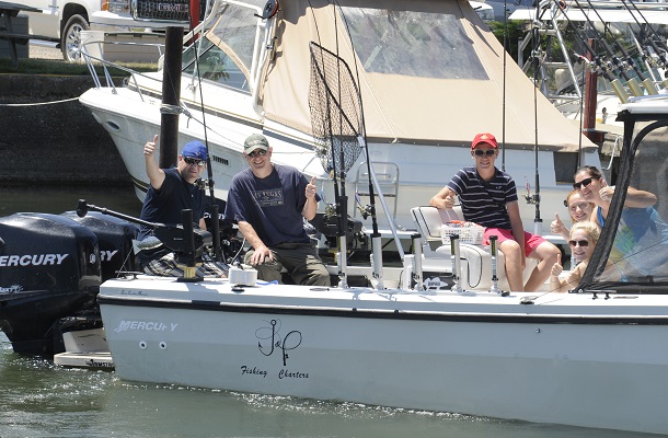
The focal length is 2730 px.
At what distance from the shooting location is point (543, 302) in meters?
13.6

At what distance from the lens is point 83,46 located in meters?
28.1

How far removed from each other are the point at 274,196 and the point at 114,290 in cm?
140

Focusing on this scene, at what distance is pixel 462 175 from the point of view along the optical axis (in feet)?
51.7

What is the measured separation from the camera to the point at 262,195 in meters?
16.2

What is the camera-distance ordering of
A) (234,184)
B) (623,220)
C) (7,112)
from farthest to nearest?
(7,112)
(234,184)
(623,220)

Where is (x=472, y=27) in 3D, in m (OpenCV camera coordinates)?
(1.27, -1.75, 24.94)

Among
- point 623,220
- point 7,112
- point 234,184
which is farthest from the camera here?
point 7,112

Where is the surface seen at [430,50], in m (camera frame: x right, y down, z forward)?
(0.86, -1.49, 24.27)

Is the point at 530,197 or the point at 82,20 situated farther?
the point at 82,20

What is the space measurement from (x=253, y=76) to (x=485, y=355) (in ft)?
36.3

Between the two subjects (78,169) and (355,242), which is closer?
(355,242)

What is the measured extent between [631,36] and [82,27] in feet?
31.5

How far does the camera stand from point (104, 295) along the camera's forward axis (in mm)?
15219

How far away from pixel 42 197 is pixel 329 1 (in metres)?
8.73

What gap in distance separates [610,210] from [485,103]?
973 cm

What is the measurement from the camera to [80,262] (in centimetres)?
1655

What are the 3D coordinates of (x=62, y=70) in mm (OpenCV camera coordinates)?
(-3588, -1964, 36125)

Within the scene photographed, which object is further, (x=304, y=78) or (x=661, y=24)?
(x=661, y=24)

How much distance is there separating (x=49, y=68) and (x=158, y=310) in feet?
70.5

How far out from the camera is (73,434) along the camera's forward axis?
14078 mm

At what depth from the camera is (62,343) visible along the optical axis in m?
16.8

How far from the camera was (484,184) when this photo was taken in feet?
51.5
